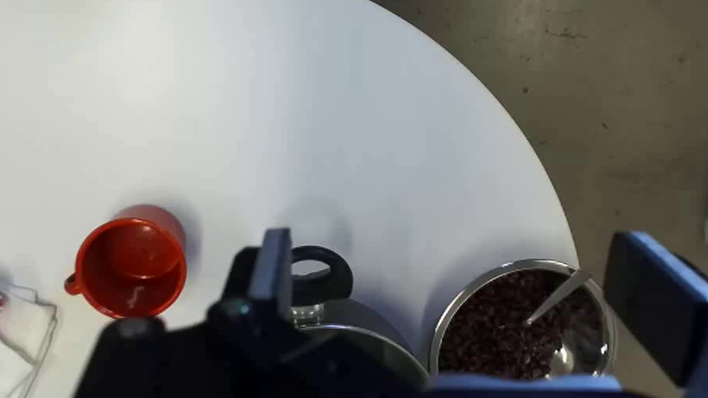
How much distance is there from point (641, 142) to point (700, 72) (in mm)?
247

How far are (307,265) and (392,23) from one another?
0.258 meters

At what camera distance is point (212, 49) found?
54.5cm

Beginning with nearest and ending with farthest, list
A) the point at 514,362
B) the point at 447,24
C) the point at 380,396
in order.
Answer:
1. the point at 380,396
2. the point at 514,362
3. the point at 447,24

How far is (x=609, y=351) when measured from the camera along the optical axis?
0.629 metres

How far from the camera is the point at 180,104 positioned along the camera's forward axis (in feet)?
1.800

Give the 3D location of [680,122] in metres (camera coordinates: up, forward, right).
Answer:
(0.214, 1.625, 0.906)

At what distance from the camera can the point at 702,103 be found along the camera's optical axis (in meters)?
1.627

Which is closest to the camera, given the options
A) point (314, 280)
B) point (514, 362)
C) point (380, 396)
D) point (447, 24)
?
point (380, 396)

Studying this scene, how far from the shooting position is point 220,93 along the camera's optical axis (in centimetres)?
55.4

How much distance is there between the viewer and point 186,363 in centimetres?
10.8

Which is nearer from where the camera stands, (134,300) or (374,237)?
(134,300)

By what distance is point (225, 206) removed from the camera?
575 millimetres

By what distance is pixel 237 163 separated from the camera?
57.0 centimetres

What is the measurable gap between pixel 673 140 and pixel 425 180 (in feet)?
4.318

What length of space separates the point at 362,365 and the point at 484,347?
0.560 meters

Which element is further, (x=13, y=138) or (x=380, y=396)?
(x=13, y=138)

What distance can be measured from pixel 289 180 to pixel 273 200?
2.6cm

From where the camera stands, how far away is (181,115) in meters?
0.551

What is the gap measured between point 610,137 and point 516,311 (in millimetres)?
1141

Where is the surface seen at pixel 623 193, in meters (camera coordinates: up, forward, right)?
(0.017, 1.638, 0.753)

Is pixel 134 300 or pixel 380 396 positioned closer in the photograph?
pixel 380 396

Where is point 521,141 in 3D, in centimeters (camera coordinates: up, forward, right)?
(6.2, 62.4, 17.9)
